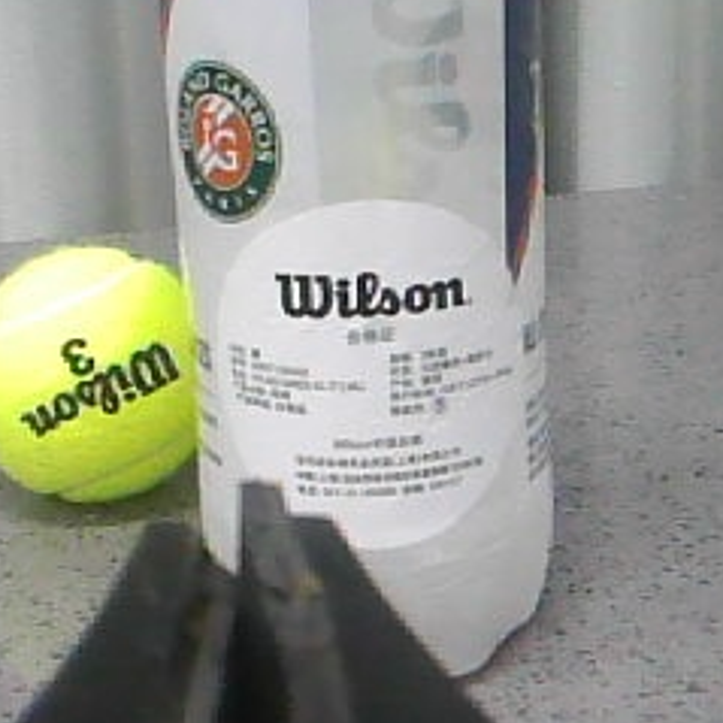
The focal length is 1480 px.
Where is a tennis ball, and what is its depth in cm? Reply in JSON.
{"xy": [83, 391], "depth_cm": 36.5}
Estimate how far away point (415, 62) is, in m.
0.26
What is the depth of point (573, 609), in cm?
32.6
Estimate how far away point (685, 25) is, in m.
0.67
